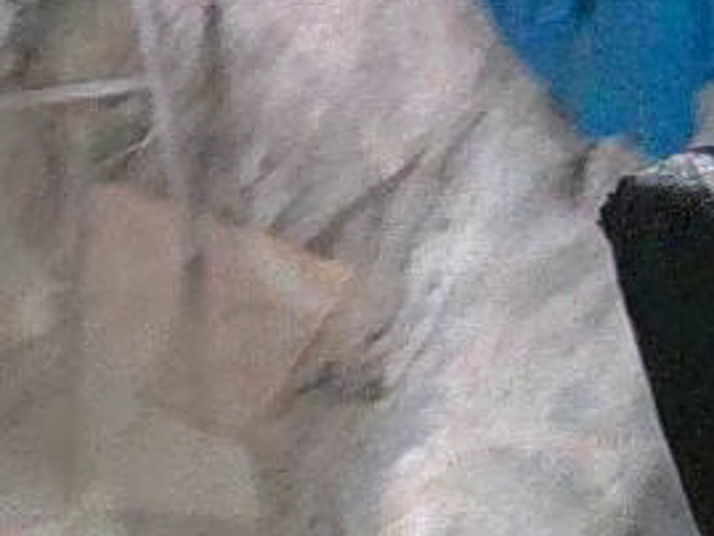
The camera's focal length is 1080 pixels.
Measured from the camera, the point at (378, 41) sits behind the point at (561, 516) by 332 mm.
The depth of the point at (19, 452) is 997 mm.
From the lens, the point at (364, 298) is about 1035 mm away.
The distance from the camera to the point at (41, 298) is 1098 mm.
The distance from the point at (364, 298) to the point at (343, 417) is 123 mm.
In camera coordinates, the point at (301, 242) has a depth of 1082 mm.
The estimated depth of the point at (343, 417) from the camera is 968 mm.
